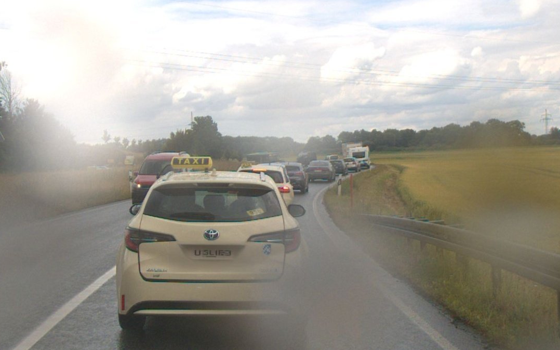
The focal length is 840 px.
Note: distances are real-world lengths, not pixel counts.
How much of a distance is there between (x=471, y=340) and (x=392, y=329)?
78 cm

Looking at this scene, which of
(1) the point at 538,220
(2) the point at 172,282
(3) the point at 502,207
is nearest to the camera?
(2) the point at 172,282

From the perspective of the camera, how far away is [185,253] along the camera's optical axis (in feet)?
22.3

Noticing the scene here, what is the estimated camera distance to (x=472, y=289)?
9.81 m

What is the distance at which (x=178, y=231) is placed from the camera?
681 centimetres

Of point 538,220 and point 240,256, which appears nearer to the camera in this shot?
point 240,256

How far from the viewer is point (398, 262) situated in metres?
12.7

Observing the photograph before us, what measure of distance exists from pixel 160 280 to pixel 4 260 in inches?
284

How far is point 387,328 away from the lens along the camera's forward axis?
795cm

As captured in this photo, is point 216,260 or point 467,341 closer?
point 216,260

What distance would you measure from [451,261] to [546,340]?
477 centimetres

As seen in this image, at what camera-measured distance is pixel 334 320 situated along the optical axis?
851 cm

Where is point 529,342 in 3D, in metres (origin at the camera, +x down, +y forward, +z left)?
(1.31, 6.95, -2.03)

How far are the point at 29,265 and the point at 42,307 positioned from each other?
12.3ft

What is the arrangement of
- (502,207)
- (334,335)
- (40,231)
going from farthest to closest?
(502,207), (40,231), (334,335)

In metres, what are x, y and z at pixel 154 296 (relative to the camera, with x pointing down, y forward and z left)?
(0.94, 6.79, 1.02)

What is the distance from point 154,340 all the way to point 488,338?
118 inches

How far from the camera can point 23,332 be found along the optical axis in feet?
25.2

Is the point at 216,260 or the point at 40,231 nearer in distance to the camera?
the point at 216,260

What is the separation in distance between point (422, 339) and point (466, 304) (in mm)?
1602

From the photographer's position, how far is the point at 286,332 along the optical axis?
23.4 ft

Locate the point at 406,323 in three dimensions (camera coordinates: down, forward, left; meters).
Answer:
(1.38, 8.28, -1.23)

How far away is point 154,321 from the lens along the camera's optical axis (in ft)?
23.1
